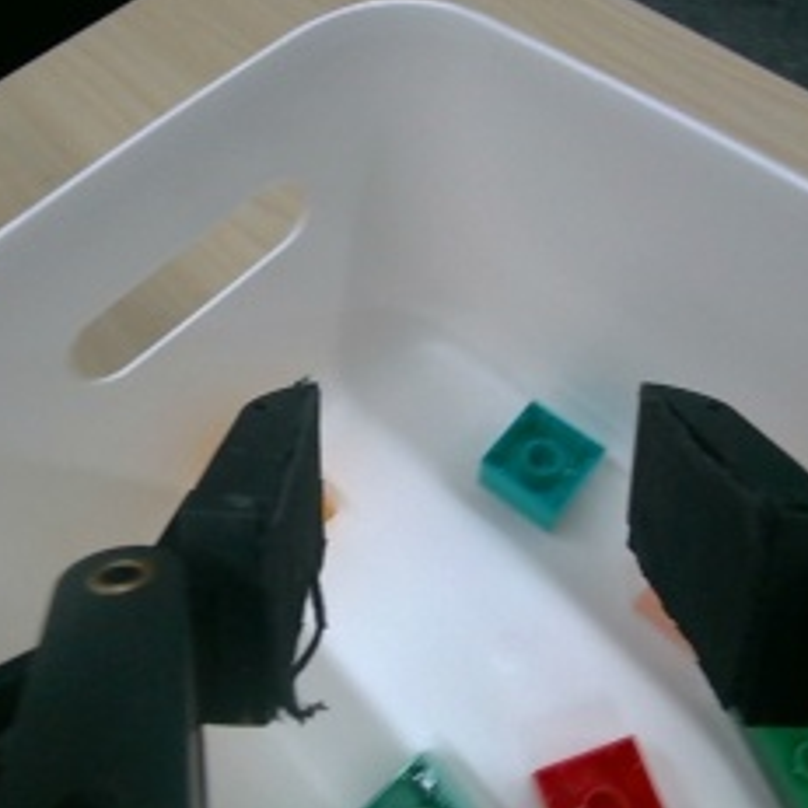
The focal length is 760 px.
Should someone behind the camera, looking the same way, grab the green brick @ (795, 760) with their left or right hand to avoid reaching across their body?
Right.
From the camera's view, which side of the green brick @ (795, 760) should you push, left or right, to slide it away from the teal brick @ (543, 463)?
Left.
